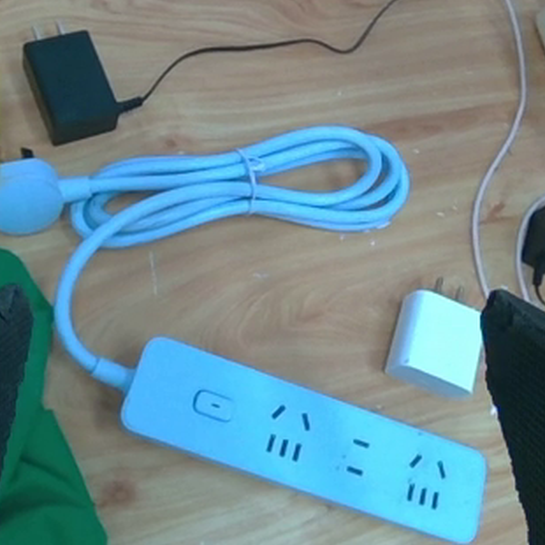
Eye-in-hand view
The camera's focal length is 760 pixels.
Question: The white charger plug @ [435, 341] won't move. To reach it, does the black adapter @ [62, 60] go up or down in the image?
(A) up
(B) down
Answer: B

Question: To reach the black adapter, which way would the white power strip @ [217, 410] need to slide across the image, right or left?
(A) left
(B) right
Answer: A

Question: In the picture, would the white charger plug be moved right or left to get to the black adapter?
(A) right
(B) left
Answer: B

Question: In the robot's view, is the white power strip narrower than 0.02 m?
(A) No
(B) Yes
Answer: A

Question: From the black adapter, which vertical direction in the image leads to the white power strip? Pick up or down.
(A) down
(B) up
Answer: A

